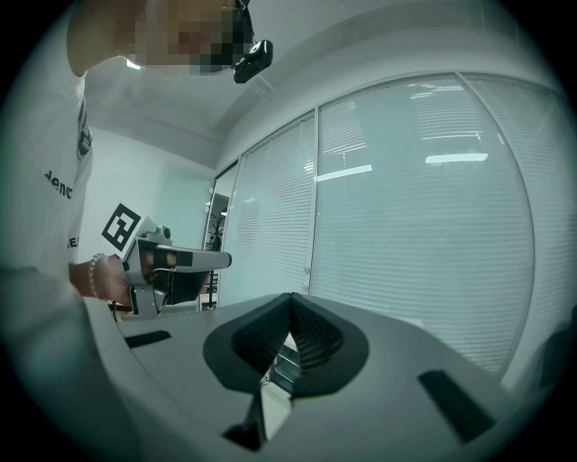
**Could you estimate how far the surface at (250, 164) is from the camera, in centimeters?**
About 135.8 cm.

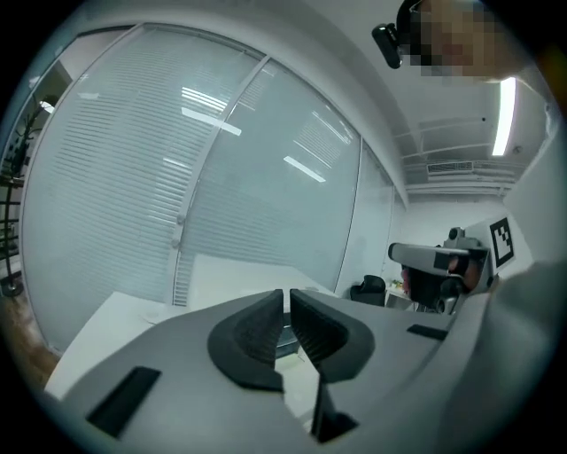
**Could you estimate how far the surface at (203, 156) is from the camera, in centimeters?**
About 47.4 cm.

